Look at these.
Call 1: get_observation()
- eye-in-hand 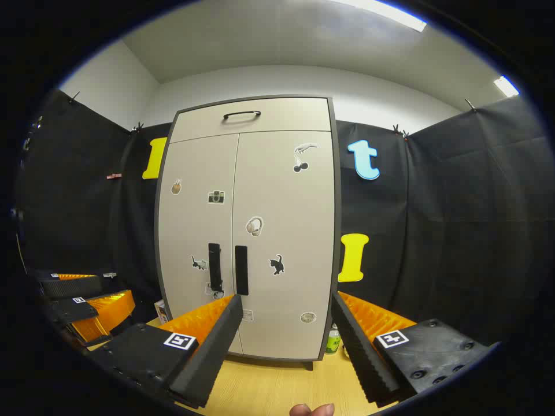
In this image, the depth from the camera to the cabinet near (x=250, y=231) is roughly 44.5 cm.
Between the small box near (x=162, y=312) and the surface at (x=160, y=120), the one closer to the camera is the small box near (x=162, y=312).
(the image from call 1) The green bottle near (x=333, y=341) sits 50.5 cm from the camera.
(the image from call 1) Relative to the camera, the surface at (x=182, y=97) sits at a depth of 115.1 cm.
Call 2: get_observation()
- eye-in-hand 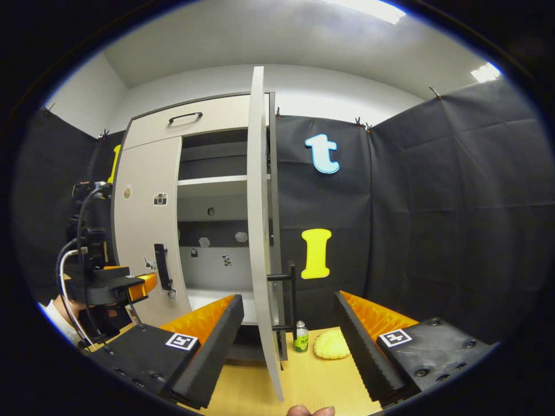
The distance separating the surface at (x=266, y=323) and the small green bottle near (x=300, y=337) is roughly 55.2 cm.
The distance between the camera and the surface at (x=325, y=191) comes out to 86.4 cm.
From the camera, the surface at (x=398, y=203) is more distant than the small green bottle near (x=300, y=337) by 19.0 cm.
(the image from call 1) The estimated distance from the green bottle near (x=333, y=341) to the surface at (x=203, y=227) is 65.5 cm.
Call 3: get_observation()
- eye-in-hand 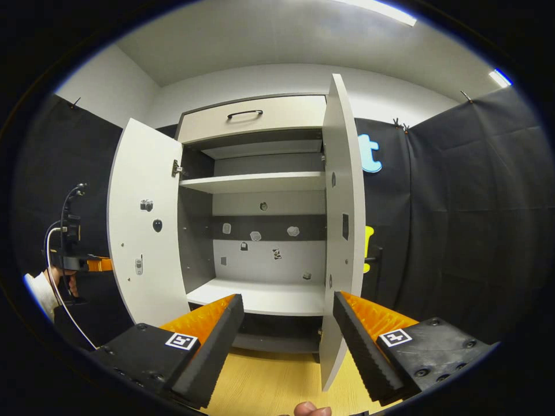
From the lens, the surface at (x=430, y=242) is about 65.4 cm away.
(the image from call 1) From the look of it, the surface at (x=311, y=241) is 42.2 cm from the camera.
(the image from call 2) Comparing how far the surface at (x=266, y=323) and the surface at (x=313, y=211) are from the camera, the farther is the surface at (x=313, y=211).
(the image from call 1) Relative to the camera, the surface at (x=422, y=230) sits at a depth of 70.4 cm.
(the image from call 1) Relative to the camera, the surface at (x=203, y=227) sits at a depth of 46.0 cm.
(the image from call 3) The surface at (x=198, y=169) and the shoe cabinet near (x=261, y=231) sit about 36.5 cm from each other.
